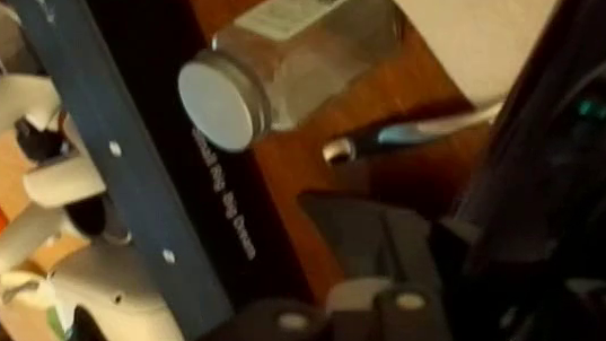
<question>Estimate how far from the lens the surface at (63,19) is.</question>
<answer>47.2 cm</answer>
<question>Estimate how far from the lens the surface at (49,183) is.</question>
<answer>60.1 cm</answer>
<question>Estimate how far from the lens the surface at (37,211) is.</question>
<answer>66.7 cm</answer>
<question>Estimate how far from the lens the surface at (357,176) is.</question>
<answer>48.3 cm</answer>
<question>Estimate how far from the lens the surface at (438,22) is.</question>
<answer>36.4 cm</answer>
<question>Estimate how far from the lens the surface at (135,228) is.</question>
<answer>56.8 cm</answer>
